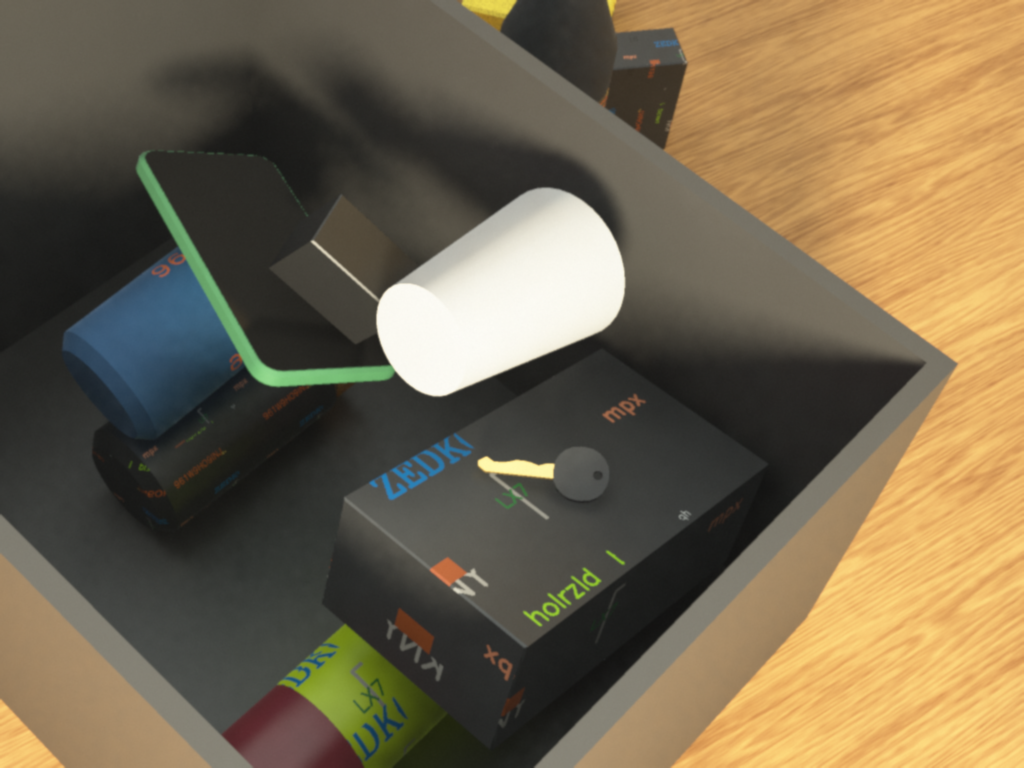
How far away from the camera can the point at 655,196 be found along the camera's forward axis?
63.5 centimetres

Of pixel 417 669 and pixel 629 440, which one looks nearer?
pixel 417 669

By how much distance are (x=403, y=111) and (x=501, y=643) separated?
280 millimetres

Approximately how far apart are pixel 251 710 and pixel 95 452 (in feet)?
0.504

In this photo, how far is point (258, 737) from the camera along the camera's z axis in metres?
0.635

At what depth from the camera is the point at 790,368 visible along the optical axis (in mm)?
640

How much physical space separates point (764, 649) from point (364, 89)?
32.5 cm

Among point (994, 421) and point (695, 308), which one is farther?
point (994, 421)

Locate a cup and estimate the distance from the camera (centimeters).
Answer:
(503, 294), 58.9 centimeters

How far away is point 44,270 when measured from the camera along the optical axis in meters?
0.782

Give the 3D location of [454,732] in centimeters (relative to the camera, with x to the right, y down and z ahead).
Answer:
(-2.6, 16.0, 70.6)

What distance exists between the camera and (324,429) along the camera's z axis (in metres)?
0.791

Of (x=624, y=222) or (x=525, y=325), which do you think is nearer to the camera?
(x=525, y=325)

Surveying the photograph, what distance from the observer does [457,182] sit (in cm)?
73.3

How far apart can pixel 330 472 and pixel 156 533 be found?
0.297 ft

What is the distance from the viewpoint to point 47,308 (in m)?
0.804

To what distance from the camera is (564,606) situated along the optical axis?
583 millimetres

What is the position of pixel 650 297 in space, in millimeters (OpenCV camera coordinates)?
(61, -38, 679)

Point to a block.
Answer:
(342, 266)
